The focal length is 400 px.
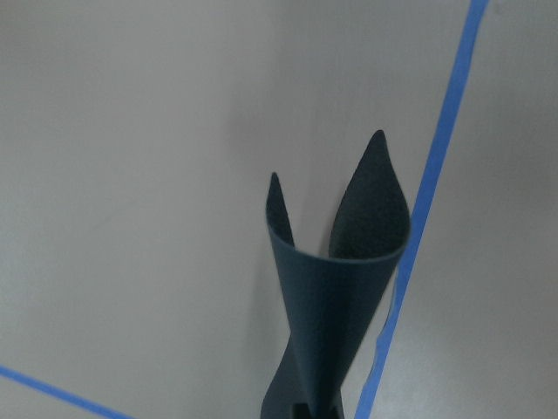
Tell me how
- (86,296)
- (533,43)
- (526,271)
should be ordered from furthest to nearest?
(86,296) > (526,271) > (533,43)

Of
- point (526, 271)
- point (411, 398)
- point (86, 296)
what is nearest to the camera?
point (526, 271)

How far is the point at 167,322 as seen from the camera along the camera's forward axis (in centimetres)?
32.5

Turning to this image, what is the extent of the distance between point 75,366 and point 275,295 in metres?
0.20

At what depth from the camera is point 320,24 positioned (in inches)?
10.09

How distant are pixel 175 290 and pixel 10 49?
230mm

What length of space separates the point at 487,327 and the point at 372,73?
0.18m

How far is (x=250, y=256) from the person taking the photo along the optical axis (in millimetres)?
297

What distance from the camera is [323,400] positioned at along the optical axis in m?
0.13

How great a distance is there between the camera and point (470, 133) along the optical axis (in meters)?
0.25

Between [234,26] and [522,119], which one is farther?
[234,26]

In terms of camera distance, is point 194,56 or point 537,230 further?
point 194,56

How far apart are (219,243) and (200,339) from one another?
8.3cm

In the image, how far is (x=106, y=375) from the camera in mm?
350

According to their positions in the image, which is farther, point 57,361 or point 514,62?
point 57,361

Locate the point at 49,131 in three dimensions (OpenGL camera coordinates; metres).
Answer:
(-0.183, 0.061, -0.319)

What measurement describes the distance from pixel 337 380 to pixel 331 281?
3.4 centimetres

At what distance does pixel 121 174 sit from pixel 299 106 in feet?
0.48

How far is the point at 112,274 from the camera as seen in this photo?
329 millimetres

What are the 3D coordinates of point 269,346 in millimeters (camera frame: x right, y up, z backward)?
(-7, -106, -308)

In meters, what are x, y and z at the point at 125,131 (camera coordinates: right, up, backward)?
(-0.115, 0.057, -0.301)

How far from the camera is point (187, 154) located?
291 mm

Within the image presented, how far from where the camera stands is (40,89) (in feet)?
1.03
